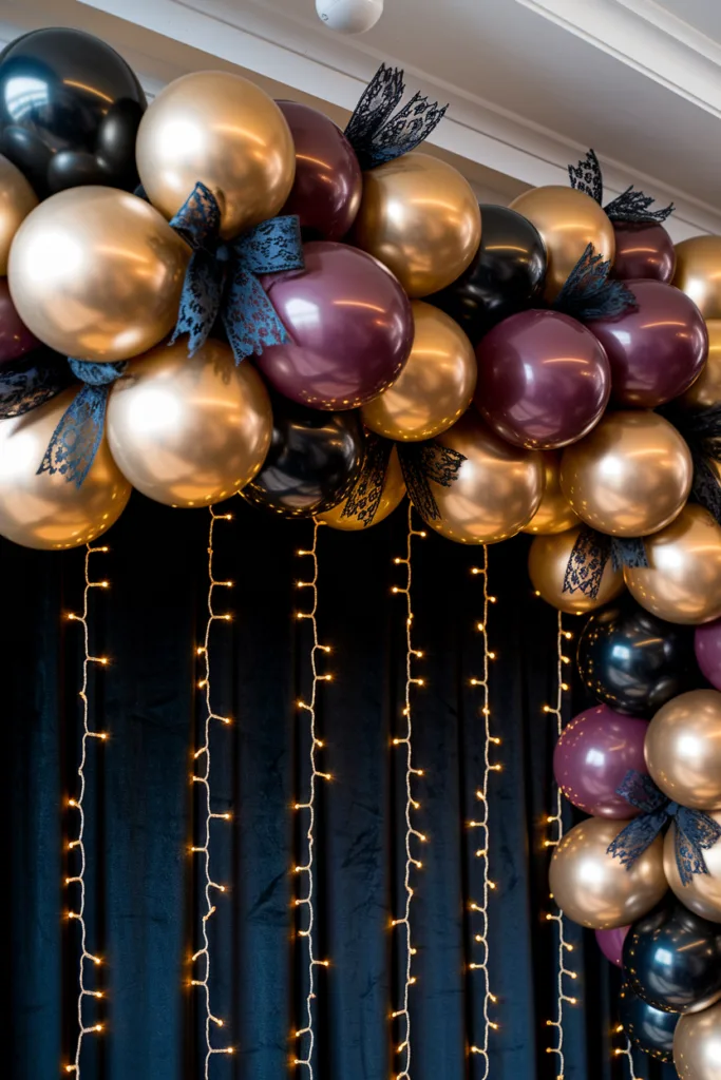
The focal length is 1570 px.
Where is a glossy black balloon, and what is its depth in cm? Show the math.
Pixel: (496, 273)
Opposite edges: (463, 329), (527, 220)
Size in the image = √((527 − 463)² + (329 − 220)²) = 126 px
Real size ≈ 21.9 cm
Depth = focal length × real size ÷ size in the image = 1570 × 21.9 ÷ 126 = 272.9 cm
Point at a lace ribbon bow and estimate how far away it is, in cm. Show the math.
Pixel: (232, 275)
Opposite edges: (205, 185), (239, 362)
Size in the image = √((239 − 205)² + (362 − 185)²) = 180 px
Real size ≈ 27.1 cm
Depth = focal length × real size ÷ size in the image = 1570 × 27.1 ÷ 180 = 236.4 cm
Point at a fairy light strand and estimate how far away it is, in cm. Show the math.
Pixel: (208, 805)
Opposite edges: (208, 1077), (212, 506)
Size in the image = √((212 − 208)² + (1077 − 506)²) = 571 px
Real size ≈ 118.7 cm
Depth = focal length × real size ÷ size in the image = 1570 × 118.7 ÷ 571 = 326.4 cm
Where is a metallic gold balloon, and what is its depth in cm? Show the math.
Pixel: (96, 273)
Opposite edges: (20, 226), (174, 323)
Size in the image = √((174 − 20)² + (323 − 226)²) = 182 px
Real size ≈ 26.3 cm
Depth = focal length × real size ÷ size in the image = 1570 × 26.3 ÷ 182 = 226.9 cm
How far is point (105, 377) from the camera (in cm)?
237.8
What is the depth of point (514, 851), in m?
3.69
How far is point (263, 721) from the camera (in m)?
3.35
